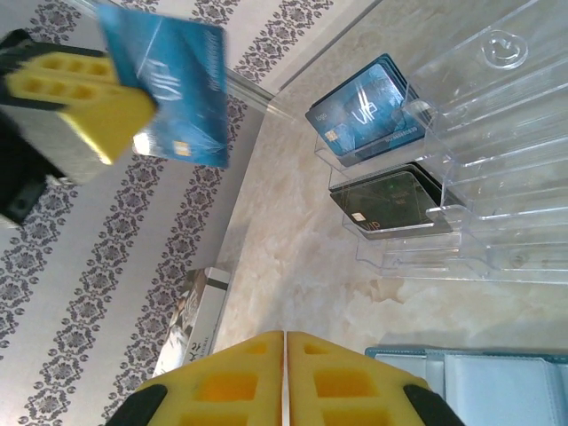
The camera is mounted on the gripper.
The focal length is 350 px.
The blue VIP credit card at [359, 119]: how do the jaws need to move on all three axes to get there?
Reaching the blue VIP credit card at [359, 119] means the fingers travel 5.4 cm right, 2.7 cm up and 18.5 cm forward.
